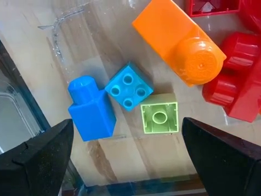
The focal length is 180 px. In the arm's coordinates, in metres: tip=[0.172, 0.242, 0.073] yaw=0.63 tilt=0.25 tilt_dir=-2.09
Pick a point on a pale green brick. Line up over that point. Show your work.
Pale green brick: pixel (159, 117)
Going straight down, the gripper lands at: (142, 92)
Offset right in the picture ~ 0.018 m
Offset up in the picture ~ -0.025 m
Picture right, in the arm's axes = (cos(yaw), sin(yaw)) = (cos(0.63), sin(0.63)) = (0.808, 0.589)
Picture up, in the arm's axes = (-sin(yaw), cos(yaw)) = (-0.589, 0.808)
Move = offset right * picture right + offset up * picture up = 0.018 * (0.808, 0.589) + (-0.025) * (-0.589, 0.808) = (0.029, -0.010) m
Target = tip + move = (0.172, 0.242) + (0.029, -0.010) = (0.201, 0.232) m
Length of the move = sqrt(0.029**2 + (-0.010)**2) = 0.031 m
Lined up already (within 0.02 m)? 0.031 >= 0.02, so no
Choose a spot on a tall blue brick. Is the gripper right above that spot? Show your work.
Tall blue brick: pixel (90, 113)
Going straight down, the gripper lands at: (142, 92)
Offset right in the picture ~ -0.045 m
Offset up in the picture ~ -0.021 m
Picture right, in the arm's axes = (cos(yaw), sin(yaw)) = (cos(0.63), sin(0.63)) = (0.808, 0.589)
Picture up, in the arm's axes = (-sin(yaw), cos(yaw)) = (-0.589, 0.808)
Move = offset right * picture right + offset up * picture up = -0.045 * (0.808, 0.589) + (-0.021) * (-0.589, 0.808) = (-0.024, -0.043) m
Target = tip + move = (0.172, 0.242) + (-0.024, -0.043) = (0.148, 0.199) m
Length of the move = sqrt((-0.024)**2 + (-0.043)**2) = 0.049 m
Lined up (within 0.02 m)? 0.049 >= 0.02, so no
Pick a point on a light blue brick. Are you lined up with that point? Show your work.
Light blue brick: pixel (128, 87)
Going straight down, the gripper lands at: (142, 92)
Offset right in the picture ~ -0.013 m
Offset up in the picture ~ 0.003 m
Picture right, in the arm's axes = (cos(yaw), sin(yaw)) = (cos(0.63), sin(0.63)) = (0.808, 0.589)
Picture up, in the arm's axes = (-sin(yaw), cos(yaw)) = (-0.589, 0.808)
Move = offset right * picture right + offset up * picture up = -0.013 * (0.808, 0.589) + 0.003 * (-0.589, 0.808) = (-0.012, -0.005) m
Target = tip + move = (0.172, 0.242) + (-0.012, -0.005) = (0.160, 0.237) m
Length of the move = sqrt((-0.012)**2 + (-0.005)**2) = 0.013 m
Lined up (within 0.02 m)? 0.013 < 0.02, so yes
